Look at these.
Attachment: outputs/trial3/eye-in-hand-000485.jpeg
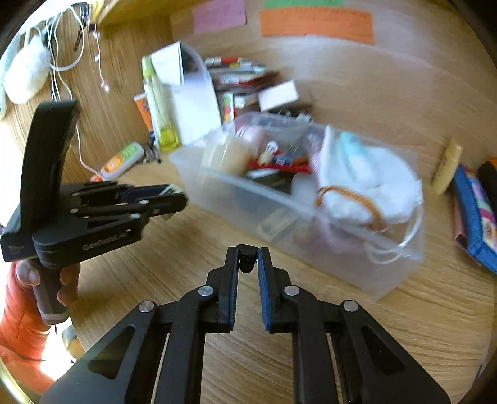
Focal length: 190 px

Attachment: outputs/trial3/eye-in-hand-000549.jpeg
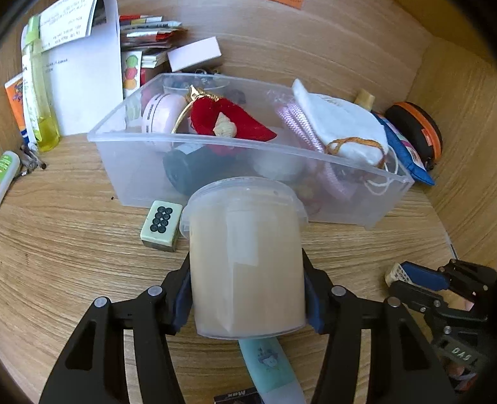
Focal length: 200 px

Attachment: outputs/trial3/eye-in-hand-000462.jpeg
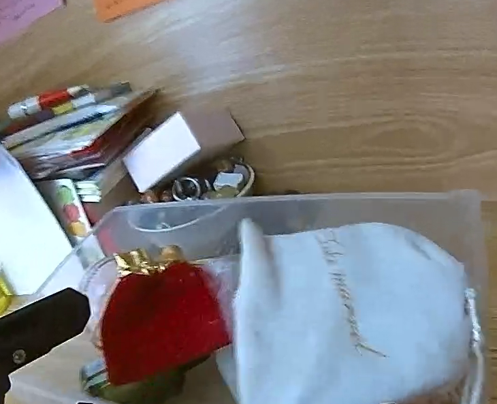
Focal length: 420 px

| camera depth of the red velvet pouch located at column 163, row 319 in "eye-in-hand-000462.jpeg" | 8.7 inches |
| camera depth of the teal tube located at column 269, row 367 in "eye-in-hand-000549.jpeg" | 3.2 inches |
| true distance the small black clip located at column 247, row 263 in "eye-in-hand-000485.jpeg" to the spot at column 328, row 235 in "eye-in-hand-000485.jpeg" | 2.4 inches |
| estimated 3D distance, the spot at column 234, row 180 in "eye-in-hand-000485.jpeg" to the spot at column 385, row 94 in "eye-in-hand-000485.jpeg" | 11.9 inches |
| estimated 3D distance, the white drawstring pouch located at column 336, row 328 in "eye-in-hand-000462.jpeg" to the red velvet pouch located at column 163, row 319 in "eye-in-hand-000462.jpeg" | 4.5 inches |
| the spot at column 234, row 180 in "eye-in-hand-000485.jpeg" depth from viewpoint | 6.2 inches |
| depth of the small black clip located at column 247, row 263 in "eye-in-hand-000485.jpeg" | 4.9 inches |
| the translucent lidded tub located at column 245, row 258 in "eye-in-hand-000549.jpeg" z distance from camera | 2.9 inches |
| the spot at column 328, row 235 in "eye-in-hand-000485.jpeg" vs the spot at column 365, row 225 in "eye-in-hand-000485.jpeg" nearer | The spot at column 365, row 225 in "eye-in-hand-000485.jpeg" |
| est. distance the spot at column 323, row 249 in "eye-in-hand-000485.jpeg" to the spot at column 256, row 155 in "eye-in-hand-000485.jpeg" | 5.2 inches |
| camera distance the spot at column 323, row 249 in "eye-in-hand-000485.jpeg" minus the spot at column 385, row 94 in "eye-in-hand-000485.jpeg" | -2.8 inches |
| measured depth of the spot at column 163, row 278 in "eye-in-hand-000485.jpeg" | 7.0 inches |
